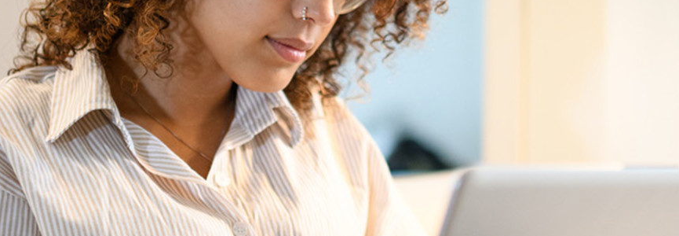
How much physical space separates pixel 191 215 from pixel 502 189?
1.30 ft

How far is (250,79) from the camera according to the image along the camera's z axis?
3.61 ft

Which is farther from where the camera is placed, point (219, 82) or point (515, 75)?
point (515, 75)

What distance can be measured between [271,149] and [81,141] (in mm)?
223

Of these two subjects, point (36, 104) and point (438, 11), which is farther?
point (438, 11)

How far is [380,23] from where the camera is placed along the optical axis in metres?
1.36

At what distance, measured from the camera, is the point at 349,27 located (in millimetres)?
1357

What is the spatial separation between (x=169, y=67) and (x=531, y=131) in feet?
4.98

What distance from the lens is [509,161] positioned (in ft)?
8.16

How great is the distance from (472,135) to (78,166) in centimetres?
181

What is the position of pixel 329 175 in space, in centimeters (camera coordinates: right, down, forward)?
(-1, 7, 121)

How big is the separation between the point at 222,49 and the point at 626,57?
1620 mm

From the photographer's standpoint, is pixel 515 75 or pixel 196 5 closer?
pixel 196 5

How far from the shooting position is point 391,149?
2730 mm

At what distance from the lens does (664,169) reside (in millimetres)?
775

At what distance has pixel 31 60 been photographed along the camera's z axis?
1229 millimetres

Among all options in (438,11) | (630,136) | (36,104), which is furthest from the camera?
(630,136)

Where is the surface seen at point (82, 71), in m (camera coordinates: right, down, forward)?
(-0.26, -0.05, 1.07)

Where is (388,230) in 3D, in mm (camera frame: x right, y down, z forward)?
(62, 139, 1279)

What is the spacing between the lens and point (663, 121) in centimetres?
252

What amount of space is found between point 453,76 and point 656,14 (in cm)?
55

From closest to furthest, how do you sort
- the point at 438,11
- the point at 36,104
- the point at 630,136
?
the point at 36,104
the point at 438,11
the point at 630,136

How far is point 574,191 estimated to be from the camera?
2.46 ft
